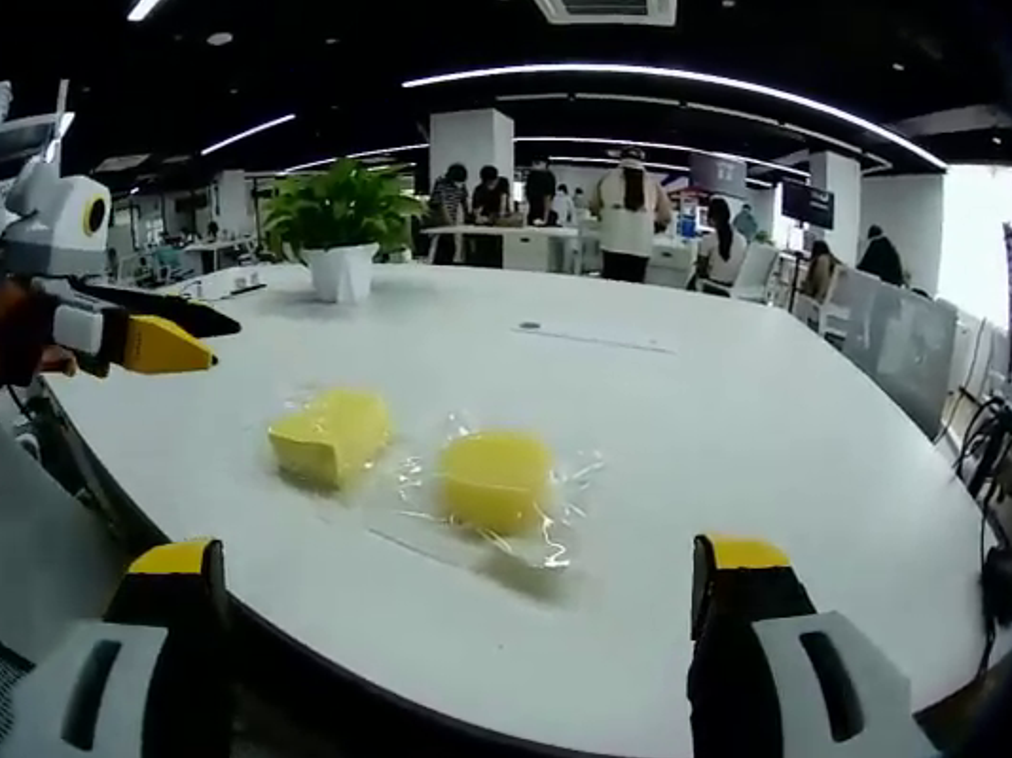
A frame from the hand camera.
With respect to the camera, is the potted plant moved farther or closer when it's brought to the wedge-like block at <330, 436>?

closer

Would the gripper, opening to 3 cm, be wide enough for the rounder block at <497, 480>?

no

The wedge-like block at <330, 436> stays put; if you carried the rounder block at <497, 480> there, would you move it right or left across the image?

left

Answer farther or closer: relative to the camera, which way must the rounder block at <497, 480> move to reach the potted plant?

farther

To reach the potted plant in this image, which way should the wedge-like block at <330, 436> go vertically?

up

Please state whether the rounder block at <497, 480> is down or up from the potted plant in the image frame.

down

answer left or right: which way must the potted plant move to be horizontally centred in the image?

right

